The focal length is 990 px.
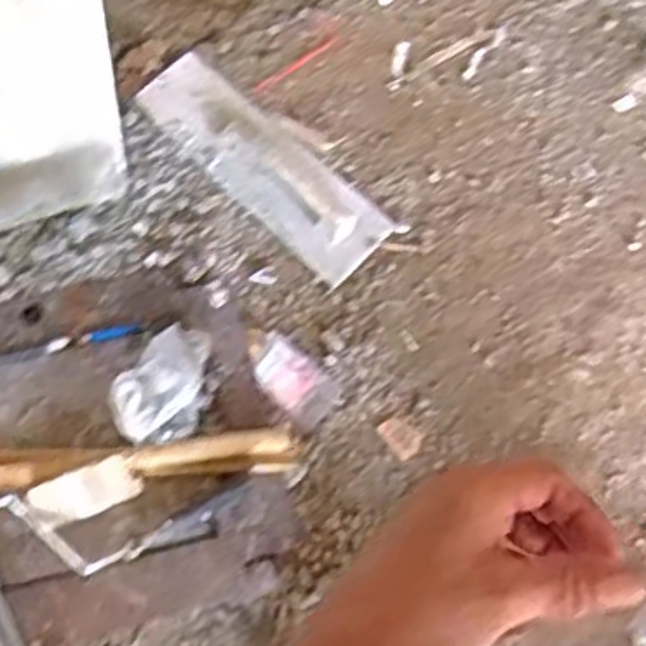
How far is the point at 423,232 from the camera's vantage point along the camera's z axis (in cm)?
163.2

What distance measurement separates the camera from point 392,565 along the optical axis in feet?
1.392

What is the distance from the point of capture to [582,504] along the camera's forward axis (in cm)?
46.6

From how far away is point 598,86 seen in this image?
170.0cm

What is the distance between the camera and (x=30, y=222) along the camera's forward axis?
4.974ft

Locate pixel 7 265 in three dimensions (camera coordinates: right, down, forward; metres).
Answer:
(-0.491, -0.088, 1.512)

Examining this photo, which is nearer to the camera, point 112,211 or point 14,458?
point 14,458

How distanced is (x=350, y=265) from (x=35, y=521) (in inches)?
27.63

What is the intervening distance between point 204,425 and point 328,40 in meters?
0.819

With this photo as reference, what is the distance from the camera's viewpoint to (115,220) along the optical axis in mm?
1542

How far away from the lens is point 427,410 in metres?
1.562

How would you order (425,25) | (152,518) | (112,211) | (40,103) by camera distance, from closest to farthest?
(152,518) < (40,103) < (112,211) < (425,25)

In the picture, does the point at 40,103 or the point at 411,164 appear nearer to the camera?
the point at 40,103

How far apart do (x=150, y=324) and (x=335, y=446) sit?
0.462m

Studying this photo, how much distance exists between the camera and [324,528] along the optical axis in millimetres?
1498

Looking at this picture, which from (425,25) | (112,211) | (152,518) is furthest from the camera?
(425,25)

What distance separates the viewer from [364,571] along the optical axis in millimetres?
424

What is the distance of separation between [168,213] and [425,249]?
16.67 inches

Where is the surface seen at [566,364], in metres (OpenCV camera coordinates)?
(0.375, 0.062, 1.576)

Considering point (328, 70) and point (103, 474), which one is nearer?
point (103, 474)

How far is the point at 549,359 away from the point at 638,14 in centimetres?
64.0

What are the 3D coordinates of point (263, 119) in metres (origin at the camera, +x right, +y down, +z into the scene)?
(-0.098, -0.337, 1.618)

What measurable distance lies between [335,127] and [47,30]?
0.667m
